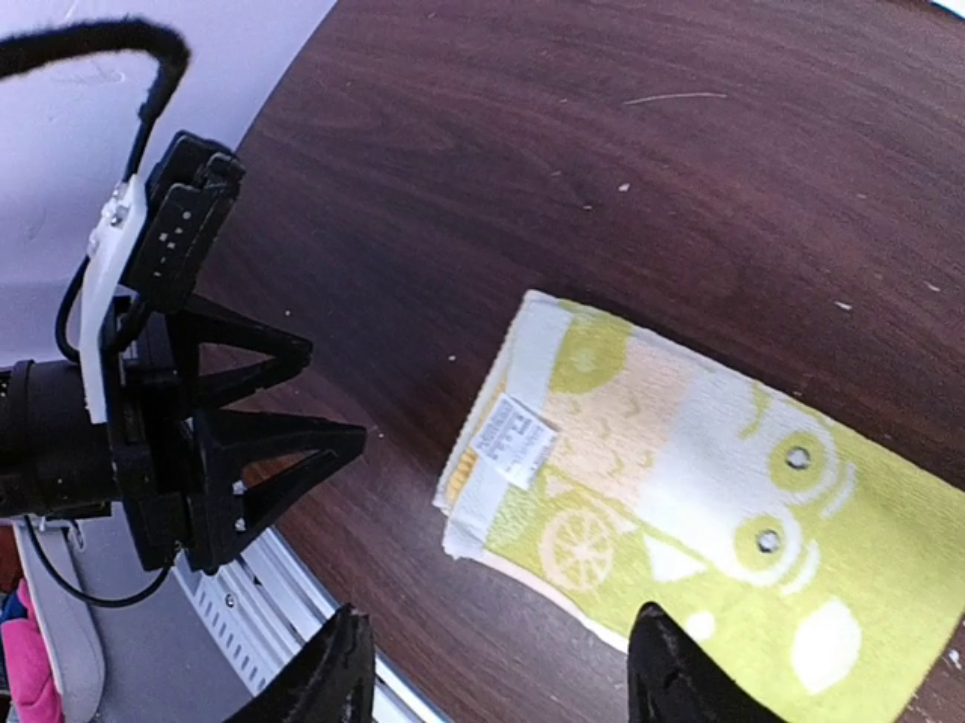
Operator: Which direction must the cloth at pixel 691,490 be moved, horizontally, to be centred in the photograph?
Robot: Left.
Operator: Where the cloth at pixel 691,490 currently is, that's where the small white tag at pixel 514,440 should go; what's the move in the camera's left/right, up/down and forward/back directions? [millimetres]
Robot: Right 72 millimeters, down 18 millimeters, back 31 millimeters.
